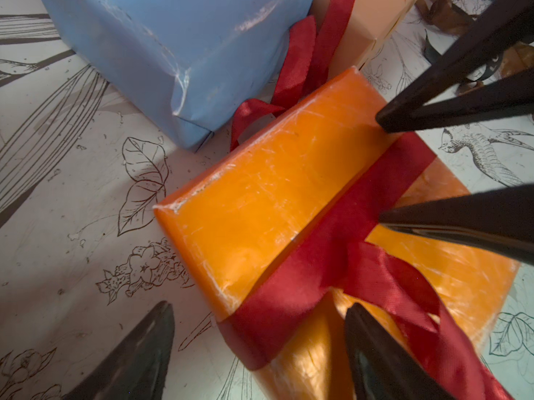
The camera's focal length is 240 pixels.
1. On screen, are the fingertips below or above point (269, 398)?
Above.
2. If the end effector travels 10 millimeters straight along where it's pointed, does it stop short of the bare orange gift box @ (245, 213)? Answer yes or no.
Yes.
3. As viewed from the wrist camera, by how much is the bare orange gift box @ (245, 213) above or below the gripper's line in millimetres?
Up: 30 millimeters.
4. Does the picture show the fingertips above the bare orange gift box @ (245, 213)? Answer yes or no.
No.
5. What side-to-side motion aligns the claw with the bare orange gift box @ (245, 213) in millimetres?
Left: 7 millimeters.
